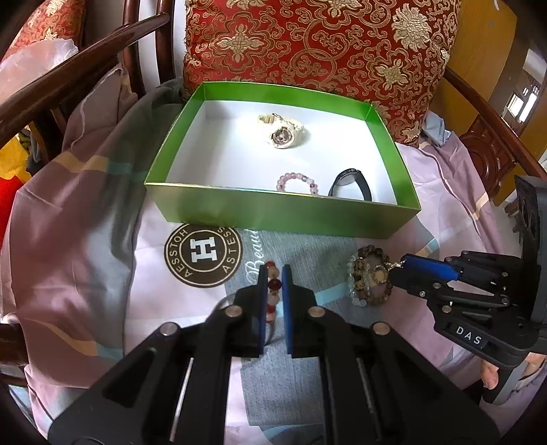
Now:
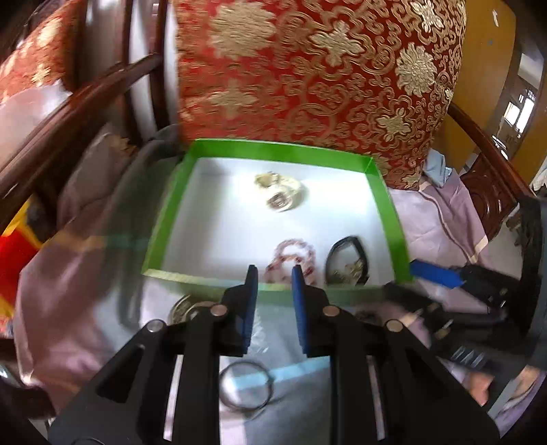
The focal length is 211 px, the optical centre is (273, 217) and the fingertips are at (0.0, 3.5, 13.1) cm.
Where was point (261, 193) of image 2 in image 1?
[265, 127]
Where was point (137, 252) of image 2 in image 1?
[137, 183]
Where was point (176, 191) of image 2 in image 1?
[182, 125]
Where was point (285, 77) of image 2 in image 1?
[290, 24]
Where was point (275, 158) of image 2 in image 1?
[279, 101]
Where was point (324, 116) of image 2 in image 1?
[326, 61]
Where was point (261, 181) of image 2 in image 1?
[264, 119]
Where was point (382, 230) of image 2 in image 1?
[384, 170]
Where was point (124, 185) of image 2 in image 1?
[132, 116]
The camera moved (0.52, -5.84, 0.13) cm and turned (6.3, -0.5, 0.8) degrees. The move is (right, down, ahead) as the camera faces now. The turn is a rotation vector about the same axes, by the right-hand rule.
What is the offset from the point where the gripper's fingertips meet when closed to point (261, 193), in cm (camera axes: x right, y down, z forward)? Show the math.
Same point in image 1: (265, 127)
Lens distortion: too large to triangulate
Depth ≈ 28.2 cm
Right of the camera = (x - centre x) * depth / focal length = (261 - 273) * 28.2 / 211 = -1.6 cm
Down from the camera = (y - centre y) * depth / focal length = (193 - 217) * 28.2 / 211 = -3.2 cm
From the fingertips = (right, down, depth) - fingertips = (-1.6, -3.2, 28.2) - (0.0, 3.5, 13.1) = (-1.6, -6.7, 15.1) cm
Between the fingers? no
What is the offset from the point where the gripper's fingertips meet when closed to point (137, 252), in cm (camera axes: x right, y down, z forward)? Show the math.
Same point in image 1: (137, 183)
Lens distortion: too large to triangulate
Depth ≈ 22.2 cm
Right of the camera ≈ -17.0 cm
Down from the camera ≈ 4.5 cm
From the fingertips = (right, down, depth) - fingertips = (-17.0, 4.5, 22.2) - (0.0, 3.5, 13.1) = (-17.0, 1.0, 9.1) cm
Between the fingers? no
